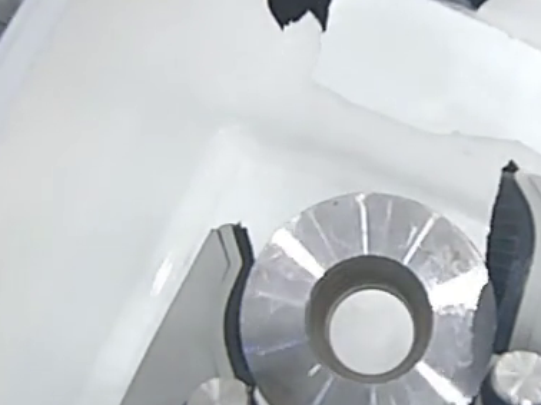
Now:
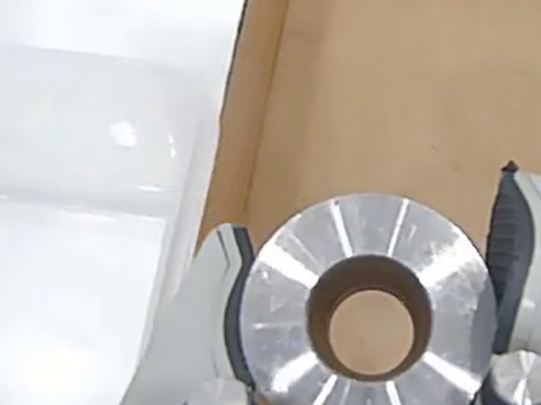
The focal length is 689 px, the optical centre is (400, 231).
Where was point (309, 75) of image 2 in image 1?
out of view
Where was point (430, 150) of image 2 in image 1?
out of view
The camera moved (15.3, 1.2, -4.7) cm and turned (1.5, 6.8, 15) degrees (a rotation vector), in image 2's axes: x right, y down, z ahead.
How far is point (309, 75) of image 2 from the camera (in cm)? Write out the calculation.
In image 1: out of view, so can't triangulate
Estimated depth: about 29.5 cm
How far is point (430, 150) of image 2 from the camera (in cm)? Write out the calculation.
In image 1: out of view, so can't triangulate
Estimated depth: about 29.0 cm
